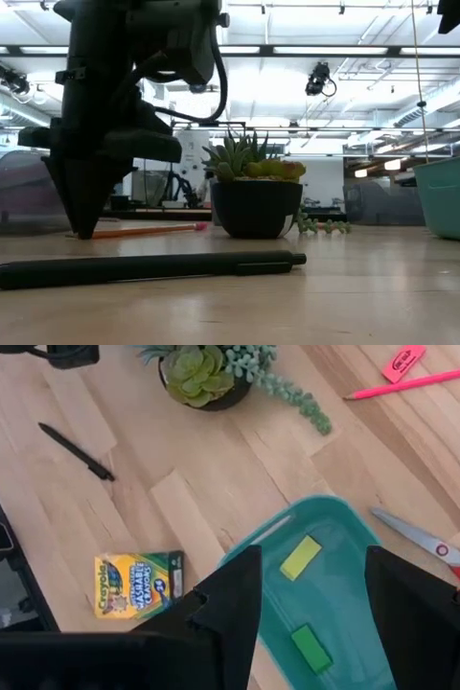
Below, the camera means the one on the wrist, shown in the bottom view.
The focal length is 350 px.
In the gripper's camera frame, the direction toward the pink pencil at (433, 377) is up.
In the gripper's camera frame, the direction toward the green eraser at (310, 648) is down.
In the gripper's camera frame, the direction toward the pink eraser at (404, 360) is up.
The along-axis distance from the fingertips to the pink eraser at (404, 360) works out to 30 cm.
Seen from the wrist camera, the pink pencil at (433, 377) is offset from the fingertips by 14 cm to the right.
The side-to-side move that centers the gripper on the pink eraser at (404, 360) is 12 cm to the right.
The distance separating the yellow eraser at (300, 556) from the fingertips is 27 cm.
